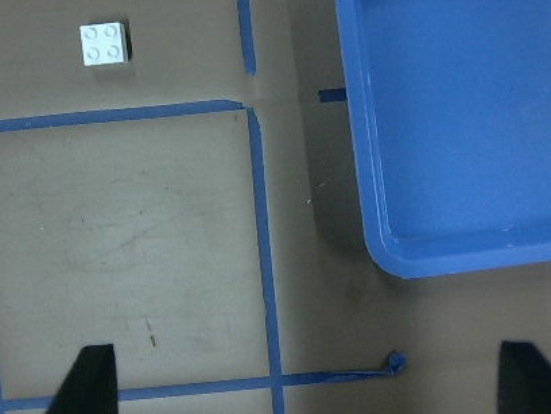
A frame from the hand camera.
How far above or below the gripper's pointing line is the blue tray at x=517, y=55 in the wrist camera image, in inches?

up: 3.0

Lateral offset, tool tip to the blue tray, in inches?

right: 7.9

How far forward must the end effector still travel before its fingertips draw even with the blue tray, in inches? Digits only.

14.4

